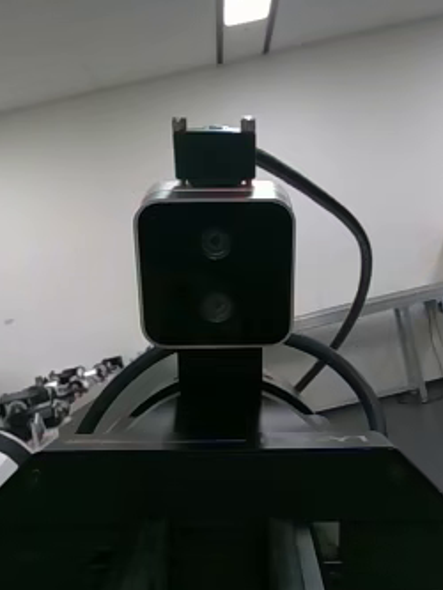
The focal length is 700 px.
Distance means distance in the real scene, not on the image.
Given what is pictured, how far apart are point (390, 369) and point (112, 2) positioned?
8.990 feet

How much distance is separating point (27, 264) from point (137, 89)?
136.8 cm

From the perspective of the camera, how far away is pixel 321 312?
4599mm

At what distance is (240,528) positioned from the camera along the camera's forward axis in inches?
6.48

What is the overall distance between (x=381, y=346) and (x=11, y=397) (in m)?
2.410

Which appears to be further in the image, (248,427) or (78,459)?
(248,427)

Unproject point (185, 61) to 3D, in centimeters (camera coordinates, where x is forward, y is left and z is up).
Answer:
(457.7, 22.5, 148.2)

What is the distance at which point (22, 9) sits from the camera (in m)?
3.519

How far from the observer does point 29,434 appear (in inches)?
105.28

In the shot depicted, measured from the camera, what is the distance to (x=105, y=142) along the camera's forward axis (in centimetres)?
474.0

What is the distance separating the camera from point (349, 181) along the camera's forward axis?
4.602m

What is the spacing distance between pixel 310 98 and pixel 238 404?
466.8 centimetres

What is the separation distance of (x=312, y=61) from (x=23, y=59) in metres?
1.818

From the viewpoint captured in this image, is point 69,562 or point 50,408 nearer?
point 69,562

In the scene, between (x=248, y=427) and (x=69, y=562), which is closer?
(x=69, y=562)

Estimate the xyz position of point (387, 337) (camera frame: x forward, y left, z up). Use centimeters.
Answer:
(458.8, -110.5, -28.6)

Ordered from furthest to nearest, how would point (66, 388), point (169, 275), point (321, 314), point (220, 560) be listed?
1. point (321, 314)
2. point (66, 388)
3. point (169, 275)
4. point (220, 560)

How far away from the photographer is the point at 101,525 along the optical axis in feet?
0.546

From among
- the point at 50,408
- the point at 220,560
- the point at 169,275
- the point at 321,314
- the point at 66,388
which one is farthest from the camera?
the point at 321,314

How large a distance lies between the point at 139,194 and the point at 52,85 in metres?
0.843

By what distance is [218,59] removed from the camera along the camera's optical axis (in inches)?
183.18

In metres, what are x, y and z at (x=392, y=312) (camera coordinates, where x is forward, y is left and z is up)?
(4.581, -1.137, -0.121)

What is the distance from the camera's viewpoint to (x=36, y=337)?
15.430 feet
